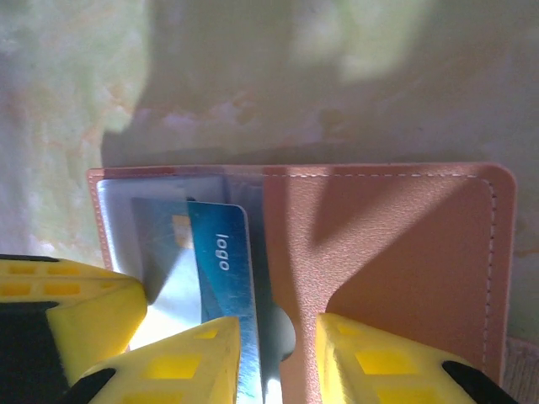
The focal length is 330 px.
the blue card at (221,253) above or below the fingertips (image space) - Above
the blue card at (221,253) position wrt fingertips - Left by 17 mm, up by 15 mm and forward by 17 mm
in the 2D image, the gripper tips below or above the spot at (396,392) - Above
